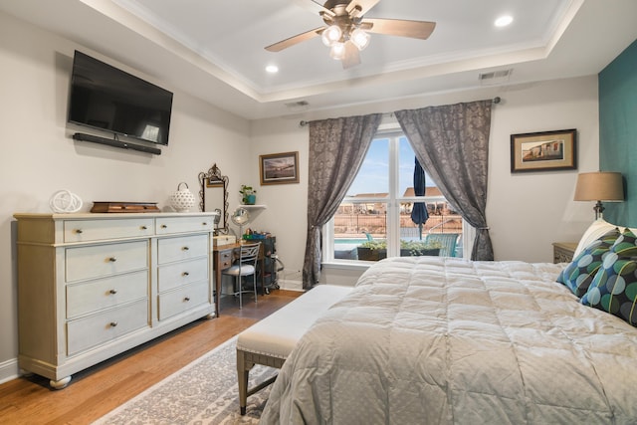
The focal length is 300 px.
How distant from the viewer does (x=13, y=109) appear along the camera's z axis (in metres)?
2.18

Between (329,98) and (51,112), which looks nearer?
(51,112)

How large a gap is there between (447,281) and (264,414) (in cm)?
131

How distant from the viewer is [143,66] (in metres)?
2.96

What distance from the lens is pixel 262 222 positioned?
4699 millimetres

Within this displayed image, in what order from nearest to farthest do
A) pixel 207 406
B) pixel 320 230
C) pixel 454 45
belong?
pixel 207 406 → pixel 454 45 → pixel 320 230

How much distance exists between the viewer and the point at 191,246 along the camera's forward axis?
123 inches

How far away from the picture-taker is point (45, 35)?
7.72 ft

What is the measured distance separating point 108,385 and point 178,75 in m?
2.84

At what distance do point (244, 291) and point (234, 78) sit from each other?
2.72m

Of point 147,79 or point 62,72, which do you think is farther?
point 147,79

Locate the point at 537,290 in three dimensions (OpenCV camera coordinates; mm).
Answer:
(1224, 433, 1694)

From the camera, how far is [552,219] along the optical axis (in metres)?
3.36

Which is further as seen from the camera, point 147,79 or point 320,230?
point 320,230

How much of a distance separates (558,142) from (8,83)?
195 inches

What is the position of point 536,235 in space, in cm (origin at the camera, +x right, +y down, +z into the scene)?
(246, 26, 342)

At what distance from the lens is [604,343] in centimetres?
105

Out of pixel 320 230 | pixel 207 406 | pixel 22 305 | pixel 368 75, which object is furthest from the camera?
pixel 320 230

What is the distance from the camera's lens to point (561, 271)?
6.80ft

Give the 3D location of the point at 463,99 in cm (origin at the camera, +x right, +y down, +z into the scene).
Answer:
(173, -136, 363)

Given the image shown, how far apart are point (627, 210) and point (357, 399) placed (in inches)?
125

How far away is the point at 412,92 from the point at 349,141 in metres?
0.97

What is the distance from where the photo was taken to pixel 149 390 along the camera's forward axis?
2.01 meters
